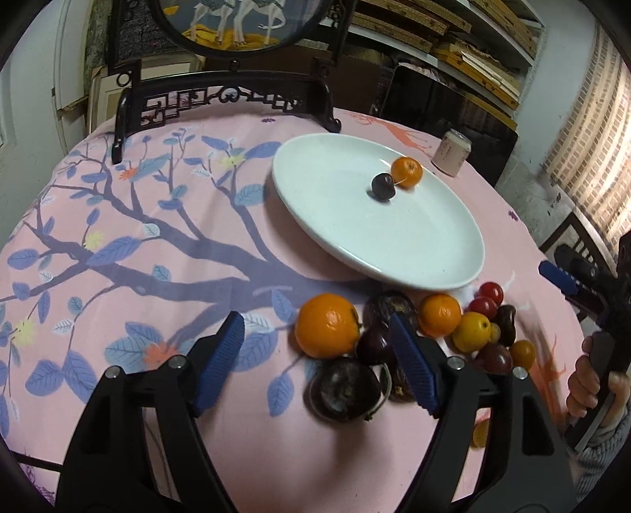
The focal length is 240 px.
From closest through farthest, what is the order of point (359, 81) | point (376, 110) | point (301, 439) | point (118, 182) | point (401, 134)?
point (301, 439) < point (118, 182) < point (401, 134) < point (359, 81) < point (376, 110)

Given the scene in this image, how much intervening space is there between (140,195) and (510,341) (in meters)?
0.40

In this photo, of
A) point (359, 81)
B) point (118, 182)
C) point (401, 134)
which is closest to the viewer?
point (118, 182)

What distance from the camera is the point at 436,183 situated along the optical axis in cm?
31.6

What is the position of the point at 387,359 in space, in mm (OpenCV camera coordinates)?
(46, 69, 137)

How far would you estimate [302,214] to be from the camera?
17.5 cm

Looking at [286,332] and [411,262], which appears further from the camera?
[411,262]

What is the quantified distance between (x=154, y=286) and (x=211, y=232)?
0.07m

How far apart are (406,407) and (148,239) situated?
0.782 ft

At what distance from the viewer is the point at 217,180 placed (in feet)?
0.78

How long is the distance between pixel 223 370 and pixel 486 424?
7.48 inches

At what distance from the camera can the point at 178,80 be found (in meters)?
0.26

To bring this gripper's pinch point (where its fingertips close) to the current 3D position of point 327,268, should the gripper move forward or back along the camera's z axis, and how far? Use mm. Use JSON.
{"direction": "forward", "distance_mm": 68}

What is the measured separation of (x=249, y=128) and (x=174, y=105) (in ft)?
0.45

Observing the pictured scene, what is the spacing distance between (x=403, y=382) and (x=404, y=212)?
0.20 meters

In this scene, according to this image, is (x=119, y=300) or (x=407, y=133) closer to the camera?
(x=119, y=300)

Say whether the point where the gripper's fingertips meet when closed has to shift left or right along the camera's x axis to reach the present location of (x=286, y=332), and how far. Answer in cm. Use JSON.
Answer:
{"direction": "left", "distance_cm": 1.9}

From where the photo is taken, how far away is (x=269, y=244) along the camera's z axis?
19.6 cm

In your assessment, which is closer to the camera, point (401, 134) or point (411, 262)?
point (411, 262)

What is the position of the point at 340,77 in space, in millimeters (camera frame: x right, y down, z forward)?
(116, -796, 912)

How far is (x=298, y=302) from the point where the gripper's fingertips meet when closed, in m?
0.04

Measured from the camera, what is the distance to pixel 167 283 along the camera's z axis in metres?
0.15

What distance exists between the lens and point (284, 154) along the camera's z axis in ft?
0.79

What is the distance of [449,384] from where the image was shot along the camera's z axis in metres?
0.07

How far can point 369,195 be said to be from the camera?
27.8 cm

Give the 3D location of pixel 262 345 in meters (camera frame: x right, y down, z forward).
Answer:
(-0.033, 0.060, 0.142)

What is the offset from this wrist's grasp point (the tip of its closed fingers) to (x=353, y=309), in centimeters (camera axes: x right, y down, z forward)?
(2.2, 0.0, 0.8)
